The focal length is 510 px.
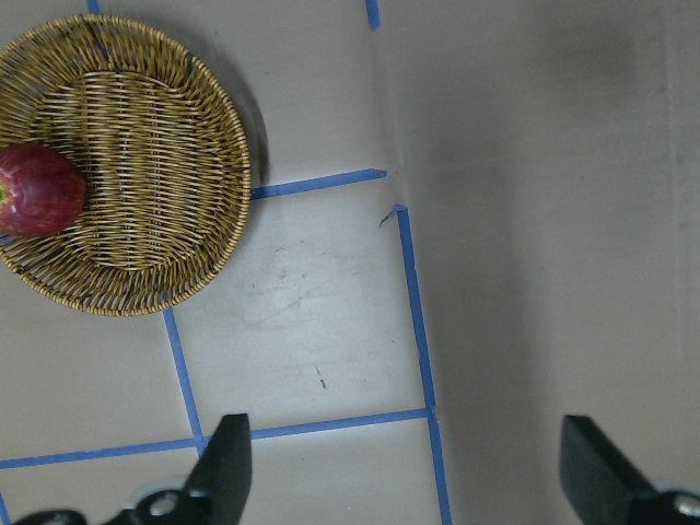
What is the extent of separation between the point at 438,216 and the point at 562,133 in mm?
128

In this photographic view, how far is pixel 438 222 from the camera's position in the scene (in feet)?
1.502

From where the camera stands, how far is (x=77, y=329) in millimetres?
492

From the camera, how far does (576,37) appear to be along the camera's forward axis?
0.424 meters

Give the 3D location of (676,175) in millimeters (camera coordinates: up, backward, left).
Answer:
(75, -443, -282)

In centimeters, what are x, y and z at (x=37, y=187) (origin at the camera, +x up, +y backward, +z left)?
(5.9, -40.5, 25.4)

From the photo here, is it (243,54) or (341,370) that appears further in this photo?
(341,370)

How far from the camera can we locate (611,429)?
0.489 m

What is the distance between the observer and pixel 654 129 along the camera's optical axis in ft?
1.430

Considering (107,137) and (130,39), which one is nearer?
(130,39)

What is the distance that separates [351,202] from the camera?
458 mm

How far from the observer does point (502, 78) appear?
1.419 ft

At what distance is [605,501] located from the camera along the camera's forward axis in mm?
119

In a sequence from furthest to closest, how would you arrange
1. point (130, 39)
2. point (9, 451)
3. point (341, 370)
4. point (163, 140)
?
point (9, 451) → point (341, 370) → point (163, 140) → point (130, 39)

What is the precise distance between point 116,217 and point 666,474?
1.913 feet

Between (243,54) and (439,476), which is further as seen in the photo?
(439,476)

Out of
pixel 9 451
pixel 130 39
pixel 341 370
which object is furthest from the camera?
pixel 9 451

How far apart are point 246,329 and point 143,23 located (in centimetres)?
28.6

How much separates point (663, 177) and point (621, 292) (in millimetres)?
107

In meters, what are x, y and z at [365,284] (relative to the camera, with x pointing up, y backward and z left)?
(-0.022, -0.472, -0.010)

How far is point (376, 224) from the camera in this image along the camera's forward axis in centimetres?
46.1

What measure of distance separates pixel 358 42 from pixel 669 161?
290 mm

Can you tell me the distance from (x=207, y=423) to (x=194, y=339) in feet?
0.291
